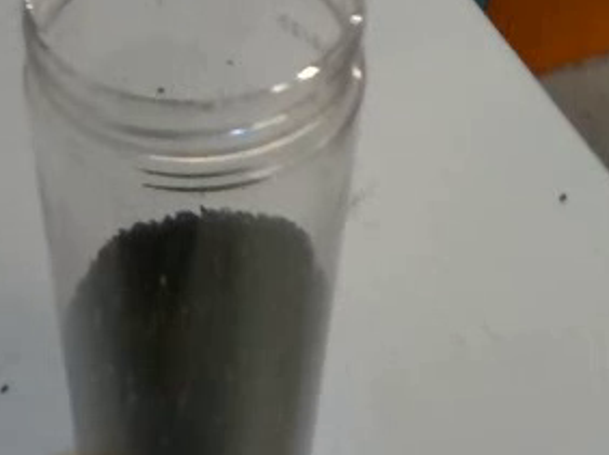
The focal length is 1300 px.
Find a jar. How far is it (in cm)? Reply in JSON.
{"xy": [193, 14], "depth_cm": 26.3}
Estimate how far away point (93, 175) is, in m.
0.242
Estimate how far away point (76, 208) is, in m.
0.254
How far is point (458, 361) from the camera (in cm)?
40.2
